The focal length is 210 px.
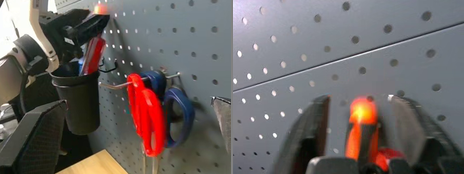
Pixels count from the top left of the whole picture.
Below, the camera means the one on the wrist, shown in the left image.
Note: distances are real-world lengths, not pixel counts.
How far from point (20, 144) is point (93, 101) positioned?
298 mm

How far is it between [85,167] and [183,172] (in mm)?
312

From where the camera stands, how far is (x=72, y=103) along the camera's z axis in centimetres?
34.9

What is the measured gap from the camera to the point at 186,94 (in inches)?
9.11

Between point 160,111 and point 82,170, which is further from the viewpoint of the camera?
point 82,170

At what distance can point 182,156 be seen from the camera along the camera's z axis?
0.907 feet

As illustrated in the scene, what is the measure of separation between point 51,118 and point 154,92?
0.178 metres

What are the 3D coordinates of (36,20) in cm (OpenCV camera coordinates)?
(-9.5, -8.0, 25.6)

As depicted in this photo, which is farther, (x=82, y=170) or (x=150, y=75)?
(x=82, y=170)

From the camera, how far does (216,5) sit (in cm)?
17.2

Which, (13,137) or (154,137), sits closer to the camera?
(13,137)

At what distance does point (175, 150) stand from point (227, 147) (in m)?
0.205

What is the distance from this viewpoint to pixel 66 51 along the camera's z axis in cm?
28.7

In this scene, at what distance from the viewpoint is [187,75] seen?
223 millimetres

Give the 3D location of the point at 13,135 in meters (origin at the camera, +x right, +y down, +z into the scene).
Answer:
(-0.034, 0.016, 0.072)

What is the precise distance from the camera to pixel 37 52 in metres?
0.266

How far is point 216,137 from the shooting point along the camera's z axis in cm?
21.4
